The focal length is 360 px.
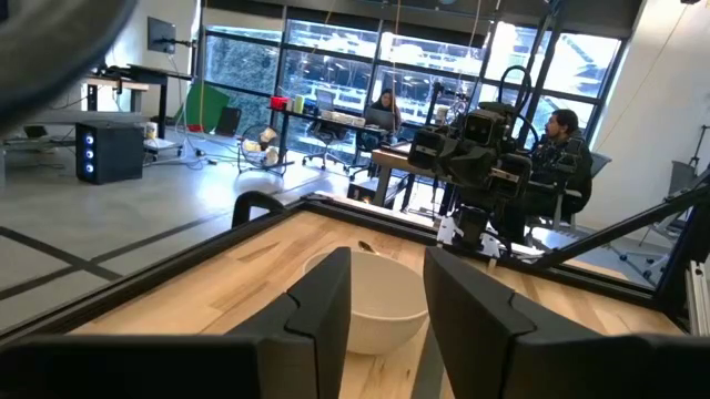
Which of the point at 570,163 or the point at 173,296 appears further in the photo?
the point at 570,163

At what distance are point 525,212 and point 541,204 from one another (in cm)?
14.0

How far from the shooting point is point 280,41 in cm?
474.8

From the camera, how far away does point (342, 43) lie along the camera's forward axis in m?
4.565

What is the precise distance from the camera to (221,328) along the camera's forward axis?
382 mm

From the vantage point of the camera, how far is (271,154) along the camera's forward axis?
4799mm

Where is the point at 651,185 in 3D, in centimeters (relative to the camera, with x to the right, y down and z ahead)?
(310.6, -18.6, 375.1)

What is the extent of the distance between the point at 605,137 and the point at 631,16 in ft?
4.138

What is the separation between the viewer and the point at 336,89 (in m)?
4.674

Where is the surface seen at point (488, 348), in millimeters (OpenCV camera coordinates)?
(24, 27, 66)

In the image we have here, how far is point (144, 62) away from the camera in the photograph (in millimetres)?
3953

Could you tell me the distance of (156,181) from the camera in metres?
3.580

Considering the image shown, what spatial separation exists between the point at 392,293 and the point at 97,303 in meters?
0.323

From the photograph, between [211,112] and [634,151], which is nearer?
[634,151]

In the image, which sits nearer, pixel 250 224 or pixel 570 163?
pixel 250 224

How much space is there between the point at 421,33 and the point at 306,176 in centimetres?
230.6

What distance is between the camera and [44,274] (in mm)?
1818

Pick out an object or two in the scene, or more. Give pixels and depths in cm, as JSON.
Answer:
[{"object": "table", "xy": [244, 283], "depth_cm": 47.6}, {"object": "bowl", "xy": [373, 305], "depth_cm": 45.5}]
